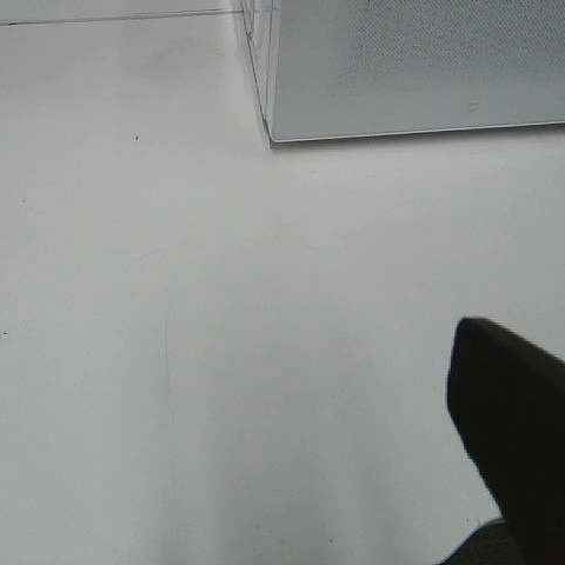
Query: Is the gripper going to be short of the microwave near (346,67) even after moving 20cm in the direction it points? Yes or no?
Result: yes
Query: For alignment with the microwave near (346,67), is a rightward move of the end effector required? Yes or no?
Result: yes
